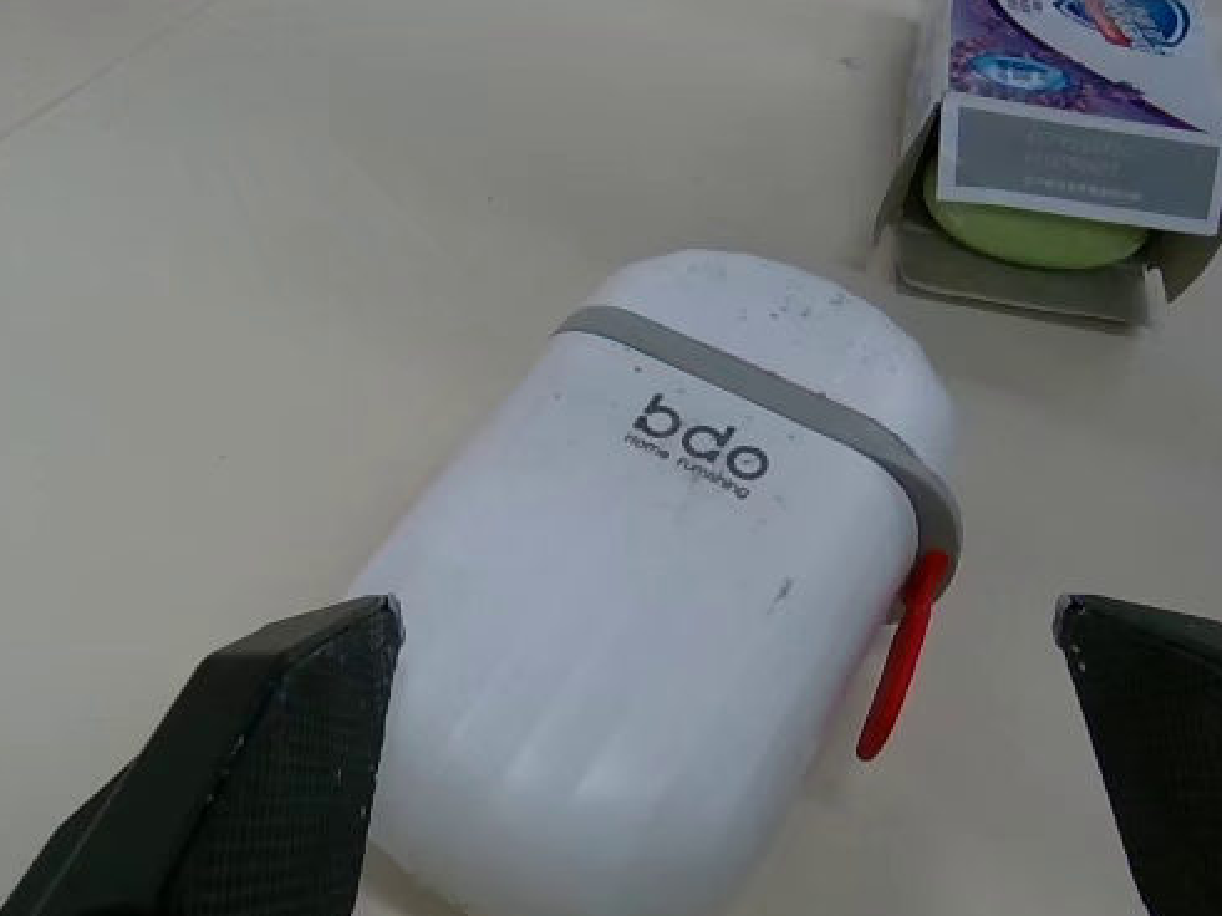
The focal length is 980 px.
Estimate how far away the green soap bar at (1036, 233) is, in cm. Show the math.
Real size ≈ 4.8 cm
Opposite edges: (924, 199), (1122, 259)
Size in pixels = √((1122 - 924)² + (259 - 199)²) = 207 px
Depth = focal length × real size / size in pixels = 980 × 4.8 / 207 = 22.7 cm
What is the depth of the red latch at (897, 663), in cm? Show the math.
Real size ≈ 3.3 cm
Opposite edges: (866, 761), (934, 551)
Size in pixels = √((934 - 866)² + (761 - 551)²) = 221 px
Depth = focal length × real size / size in pixels = 980 × 3.3 / 221 = 14.6 cm
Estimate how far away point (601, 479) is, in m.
0.13
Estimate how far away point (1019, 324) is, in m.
0.24
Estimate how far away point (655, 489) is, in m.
0.13
